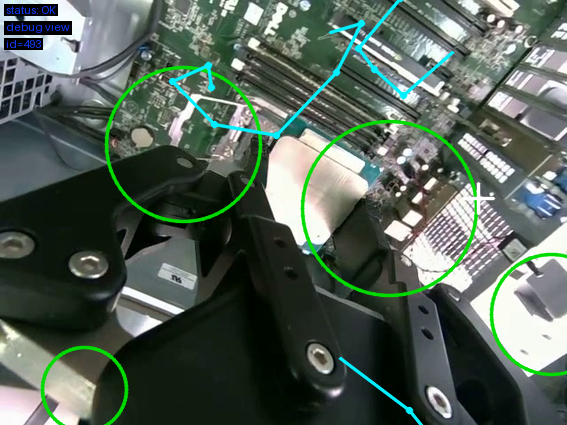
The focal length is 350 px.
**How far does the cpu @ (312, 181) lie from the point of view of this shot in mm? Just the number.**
144

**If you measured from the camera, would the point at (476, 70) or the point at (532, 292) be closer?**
point at (476, 70)

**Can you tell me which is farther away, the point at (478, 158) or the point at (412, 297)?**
point at (478, 158)

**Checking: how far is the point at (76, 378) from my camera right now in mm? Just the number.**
55

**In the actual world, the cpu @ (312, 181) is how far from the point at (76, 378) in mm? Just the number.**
106

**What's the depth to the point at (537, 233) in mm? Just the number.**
219

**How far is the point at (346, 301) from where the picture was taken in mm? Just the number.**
91

